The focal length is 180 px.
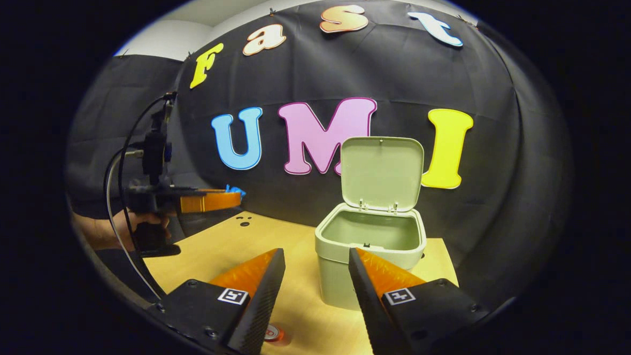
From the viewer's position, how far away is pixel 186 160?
0.766m

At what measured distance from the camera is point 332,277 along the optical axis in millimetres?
259

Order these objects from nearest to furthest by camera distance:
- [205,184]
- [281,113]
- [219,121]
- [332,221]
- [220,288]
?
[220,288] < [332,221] < [281,113] < [219,121] < [205,184]

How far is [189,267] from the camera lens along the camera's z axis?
0.385 meters

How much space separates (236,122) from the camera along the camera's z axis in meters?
0.633

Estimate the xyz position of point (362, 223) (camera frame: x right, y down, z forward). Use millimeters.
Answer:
(122, 134, 419)

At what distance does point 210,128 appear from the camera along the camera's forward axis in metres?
0.667

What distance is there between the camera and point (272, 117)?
0.583 m

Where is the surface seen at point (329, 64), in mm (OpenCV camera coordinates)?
(45, -417, 449)

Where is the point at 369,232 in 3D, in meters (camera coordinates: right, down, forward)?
(0.142, 0.166, 0.420)

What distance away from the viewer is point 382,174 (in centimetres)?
35.5

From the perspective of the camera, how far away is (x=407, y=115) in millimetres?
421

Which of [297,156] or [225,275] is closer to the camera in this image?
[225,275]

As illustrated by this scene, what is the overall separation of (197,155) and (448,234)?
1259 mm

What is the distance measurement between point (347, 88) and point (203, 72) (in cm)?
71.2

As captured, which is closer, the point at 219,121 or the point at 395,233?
the point at 395,233

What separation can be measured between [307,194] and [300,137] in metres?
0.251

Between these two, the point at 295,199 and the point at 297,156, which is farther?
the point at 295,199

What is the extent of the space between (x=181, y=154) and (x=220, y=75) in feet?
1.720

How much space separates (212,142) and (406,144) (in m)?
0.783

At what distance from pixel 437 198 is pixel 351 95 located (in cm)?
47.7

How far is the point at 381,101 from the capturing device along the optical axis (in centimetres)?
43.7

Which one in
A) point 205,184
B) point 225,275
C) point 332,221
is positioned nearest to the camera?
point 225,275
